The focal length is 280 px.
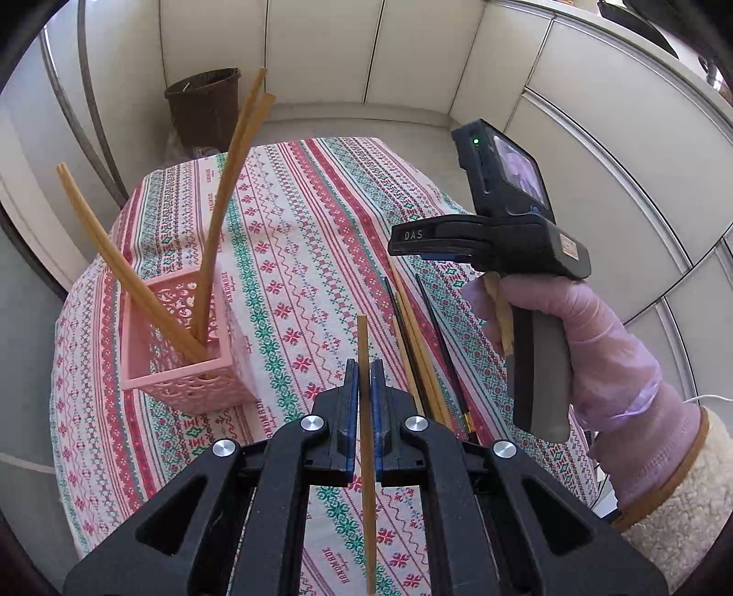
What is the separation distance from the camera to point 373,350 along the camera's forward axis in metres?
0.259

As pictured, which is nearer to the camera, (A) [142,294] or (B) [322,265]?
(A) [142,294]

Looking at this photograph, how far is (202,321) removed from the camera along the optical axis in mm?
172

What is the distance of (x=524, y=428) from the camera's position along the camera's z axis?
141mm

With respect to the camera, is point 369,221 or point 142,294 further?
point 369,221

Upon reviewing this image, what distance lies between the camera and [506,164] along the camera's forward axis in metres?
0.149

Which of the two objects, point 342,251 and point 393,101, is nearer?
point 342,251

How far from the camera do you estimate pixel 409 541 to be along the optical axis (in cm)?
17.1

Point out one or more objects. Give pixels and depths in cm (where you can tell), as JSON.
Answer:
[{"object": "pink basket", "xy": [183, 367]}, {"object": "dark waste bin", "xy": [204, 108], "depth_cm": 58.6}]

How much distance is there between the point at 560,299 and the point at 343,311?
0.198 metres

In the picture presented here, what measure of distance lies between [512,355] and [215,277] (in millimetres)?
192

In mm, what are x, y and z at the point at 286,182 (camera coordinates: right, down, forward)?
(-110, -161, 355)

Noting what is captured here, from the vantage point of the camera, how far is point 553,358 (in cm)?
13.3

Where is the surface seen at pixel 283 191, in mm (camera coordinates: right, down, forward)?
(-109, -142, 344)

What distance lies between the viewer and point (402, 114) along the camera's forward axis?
41.05 inches

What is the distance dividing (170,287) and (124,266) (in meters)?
0.039

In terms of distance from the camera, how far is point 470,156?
155mm

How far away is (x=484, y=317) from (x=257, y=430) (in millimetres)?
199
